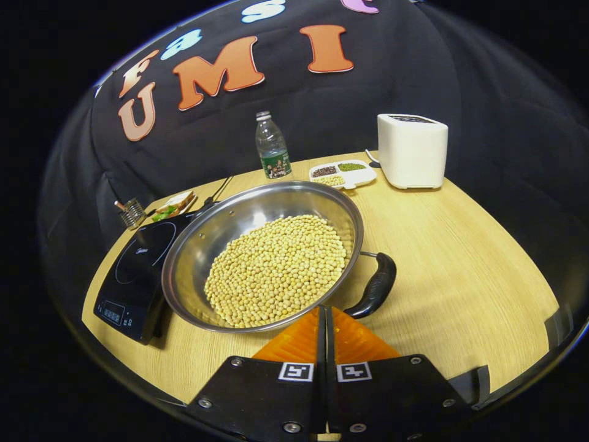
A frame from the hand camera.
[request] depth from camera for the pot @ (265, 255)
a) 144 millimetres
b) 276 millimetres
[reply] b
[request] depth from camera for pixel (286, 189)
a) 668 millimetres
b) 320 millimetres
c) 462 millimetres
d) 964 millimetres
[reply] b
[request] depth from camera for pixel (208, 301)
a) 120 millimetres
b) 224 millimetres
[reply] b
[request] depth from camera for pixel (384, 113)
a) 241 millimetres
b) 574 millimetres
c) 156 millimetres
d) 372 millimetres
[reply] b
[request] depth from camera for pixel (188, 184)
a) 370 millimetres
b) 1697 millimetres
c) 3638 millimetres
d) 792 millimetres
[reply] d
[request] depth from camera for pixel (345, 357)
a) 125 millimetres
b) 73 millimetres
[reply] b
